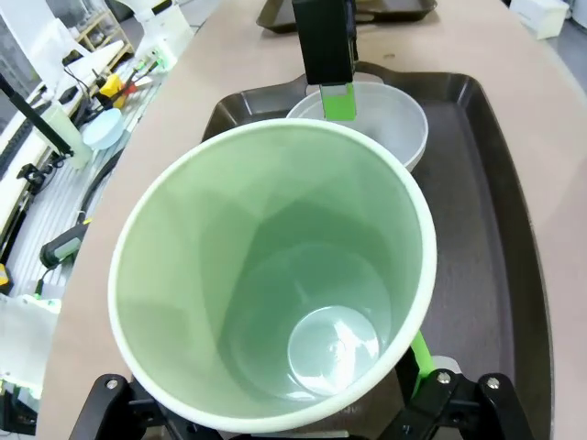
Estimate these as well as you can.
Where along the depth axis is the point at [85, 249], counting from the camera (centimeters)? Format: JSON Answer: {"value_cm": 33.1}
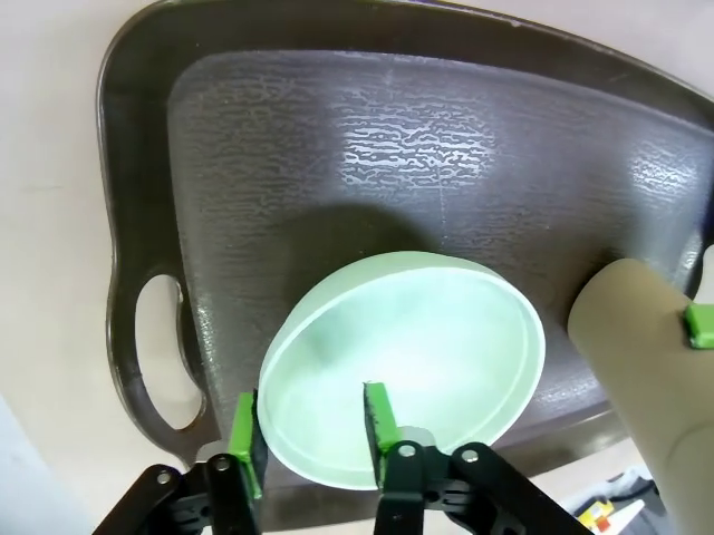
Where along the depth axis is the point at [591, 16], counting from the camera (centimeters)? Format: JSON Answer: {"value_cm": 14.0}
